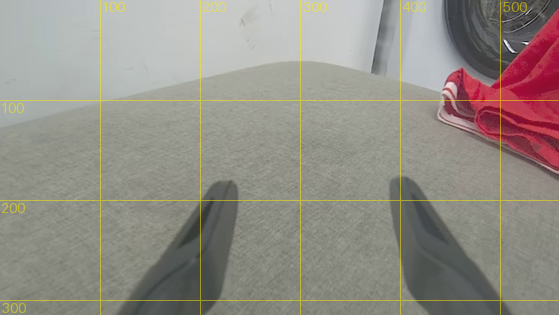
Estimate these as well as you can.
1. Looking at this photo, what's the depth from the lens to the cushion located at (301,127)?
approx. 0.307 m
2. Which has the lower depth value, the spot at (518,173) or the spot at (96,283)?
the spot at (96,283)
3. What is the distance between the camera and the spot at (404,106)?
approx. 0.378 m
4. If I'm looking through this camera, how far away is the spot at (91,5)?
approx. 0.513 m
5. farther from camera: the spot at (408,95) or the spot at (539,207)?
the spot at (408,95)
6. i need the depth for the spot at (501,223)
approx. 0.211 m
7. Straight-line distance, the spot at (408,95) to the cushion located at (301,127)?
approx. 0.169 m
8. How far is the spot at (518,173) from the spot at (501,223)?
approx. 0.080 m
